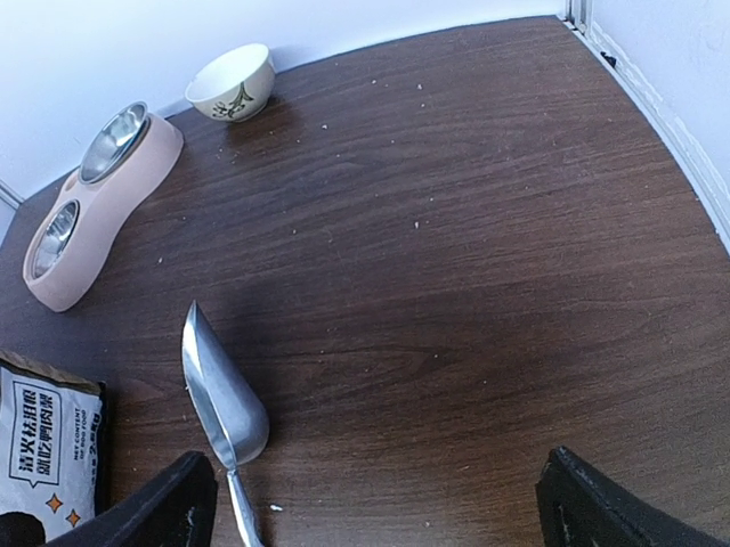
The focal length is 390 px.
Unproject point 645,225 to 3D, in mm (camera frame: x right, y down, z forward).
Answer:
(212, -35, 246)

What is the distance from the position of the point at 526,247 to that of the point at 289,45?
17.25 inches

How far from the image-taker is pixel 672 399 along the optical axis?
0.608 ft

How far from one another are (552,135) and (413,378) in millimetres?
246

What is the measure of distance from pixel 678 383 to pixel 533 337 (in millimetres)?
109

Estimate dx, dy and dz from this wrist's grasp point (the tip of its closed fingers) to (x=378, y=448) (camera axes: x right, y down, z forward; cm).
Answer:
(0.3, 5.7, 13.4)

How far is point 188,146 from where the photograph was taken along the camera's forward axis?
1.508ft

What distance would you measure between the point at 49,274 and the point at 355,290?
37.2 cm

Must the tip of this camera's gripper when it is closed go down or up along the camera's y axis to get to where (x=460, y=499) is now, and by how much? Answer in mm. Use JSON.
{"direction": "down", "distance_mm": 81}

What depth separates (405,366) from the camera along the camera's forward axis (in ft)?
0.816

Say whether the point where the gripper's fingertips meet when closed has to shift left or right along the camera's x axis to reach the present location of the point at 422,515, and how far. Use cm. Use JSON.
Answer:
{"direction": "right", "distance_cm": 3.0}

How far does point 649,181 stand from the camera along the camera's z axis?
0.261 meters

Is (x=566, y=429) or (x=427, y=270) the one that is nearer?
(x=566, y=429)

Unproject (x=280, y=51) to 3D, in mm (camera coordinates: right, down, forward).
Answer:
(-131, -316, 487)

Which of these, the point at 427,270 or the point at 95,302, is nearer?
the point at 427,270

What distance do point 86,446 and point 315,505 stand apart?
0.641ft

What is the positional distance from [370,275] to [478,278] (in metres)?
0.080

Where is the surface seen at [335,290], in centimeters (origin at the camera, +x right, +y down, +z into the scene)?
(-2.6, 1.5, 29.1)

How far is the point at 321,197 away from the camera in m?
0.342

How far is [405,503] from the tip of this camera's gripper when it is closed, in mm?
144

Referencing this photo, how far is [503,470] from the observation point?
200 mm

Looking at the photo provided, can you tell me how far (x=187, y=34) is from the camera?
0.441m

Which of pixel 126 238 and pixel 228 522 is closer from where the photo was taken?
pixel 228 522

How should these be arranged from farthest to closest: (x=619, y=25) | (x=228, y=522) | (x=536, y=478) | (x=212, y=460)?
(x=619, y=25) > (x=212, y=460) > (x=228, y=522) > (x=536, y=478)

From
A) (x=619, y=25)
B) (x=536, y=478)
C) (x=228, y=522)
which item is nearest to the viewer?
(x=536, y=478)

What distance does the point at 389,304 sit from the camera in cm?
27.4

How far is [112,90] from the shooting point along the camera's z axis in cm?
49.0
